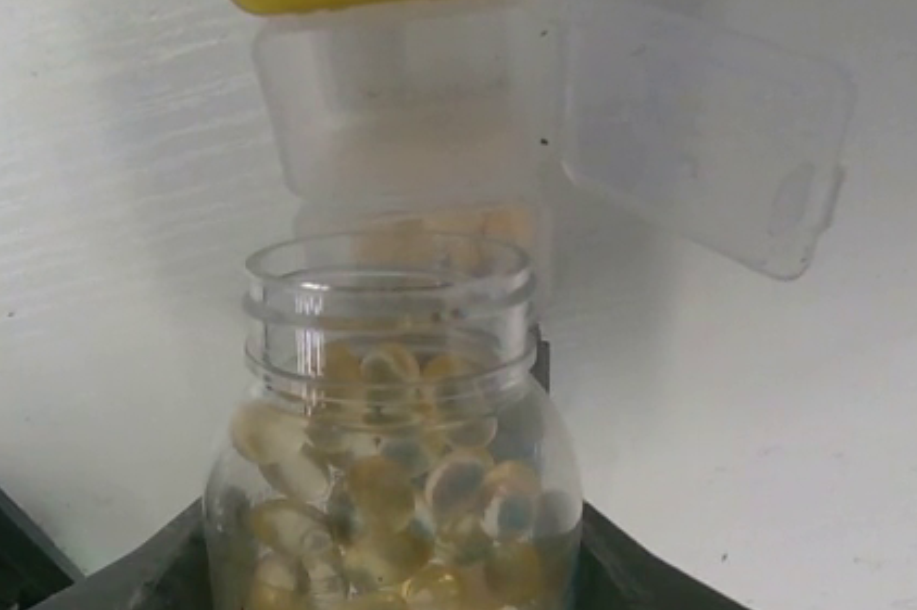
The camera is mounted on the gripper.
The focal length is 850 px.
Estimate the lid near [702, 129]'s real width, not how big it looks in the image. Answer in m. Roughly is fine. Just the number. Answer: 0.04
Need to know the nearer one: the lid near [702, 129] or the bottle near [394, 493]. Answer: bottle
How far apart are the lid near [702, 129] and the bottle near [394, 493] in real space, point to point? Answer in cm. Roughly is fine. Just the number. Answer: 9
